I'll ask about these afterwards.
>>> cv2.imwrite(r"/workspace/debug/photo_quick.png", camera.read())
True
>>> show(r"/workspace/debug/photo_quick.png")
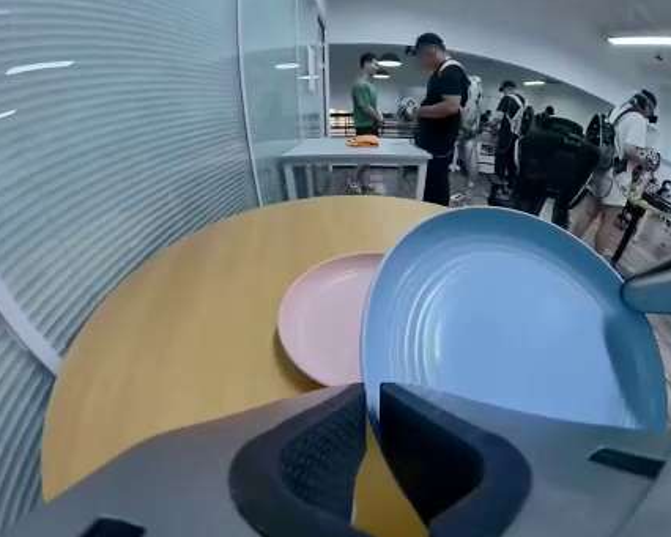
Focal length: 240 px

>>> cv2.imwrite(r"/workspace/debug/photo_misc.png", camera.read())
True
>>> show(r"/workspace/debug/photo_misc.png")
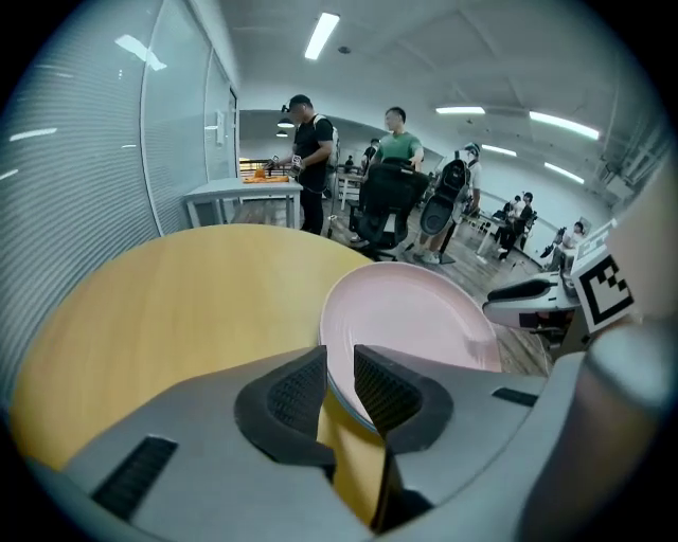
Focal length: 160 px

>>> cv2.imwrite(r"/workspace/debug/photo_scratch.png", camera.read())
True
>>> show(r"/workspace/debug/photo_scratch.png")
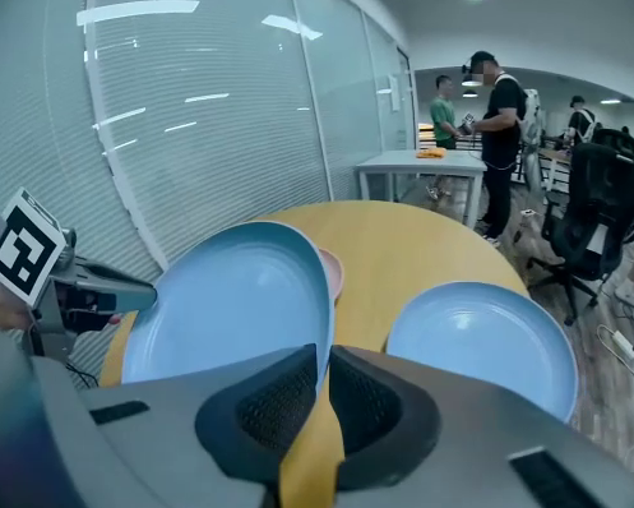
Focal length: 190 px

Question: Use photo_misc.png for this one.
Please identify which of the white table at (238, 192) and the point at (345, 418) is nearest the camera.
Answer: the point at (345, 418)

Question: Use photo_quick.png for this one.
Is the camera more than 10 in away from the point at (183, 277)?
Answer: yes

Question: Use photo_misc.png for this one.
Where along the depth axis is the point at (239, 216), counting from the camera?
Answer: 109.0 in

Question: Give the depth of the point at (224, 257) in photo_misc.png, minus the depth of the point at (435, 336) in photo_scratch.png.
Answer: 3.9 in

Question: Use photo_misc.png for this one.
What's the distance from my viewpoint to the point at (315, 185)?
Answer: 62.7 in

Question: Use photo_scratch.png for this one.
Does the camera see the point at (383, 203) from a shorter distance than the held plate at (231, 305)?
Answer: no

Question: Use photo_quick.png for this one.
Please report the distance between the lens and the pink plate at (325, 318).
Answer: 13.3 in

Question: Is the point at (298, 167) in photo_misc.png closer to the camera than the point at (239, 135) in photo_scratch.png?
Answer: no

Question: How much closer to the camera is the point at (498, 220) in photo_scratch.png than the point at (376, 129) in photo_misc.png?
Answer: 110.2 in

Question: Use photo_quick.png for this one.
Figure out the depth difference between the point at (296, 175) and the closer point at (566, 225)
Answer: 34.8 in

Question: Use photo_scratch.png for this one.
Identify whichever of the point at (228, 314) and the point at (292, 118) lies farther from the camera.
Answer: the point at (292, 118)

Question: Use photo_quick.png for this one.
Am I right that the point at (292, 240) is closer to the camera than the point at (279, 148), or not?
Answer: yes

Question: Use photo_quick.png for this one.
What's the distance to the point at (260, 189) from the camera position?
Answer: 52.4 in

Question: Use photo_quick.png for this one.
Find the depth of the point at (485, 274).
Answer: 5.6 in

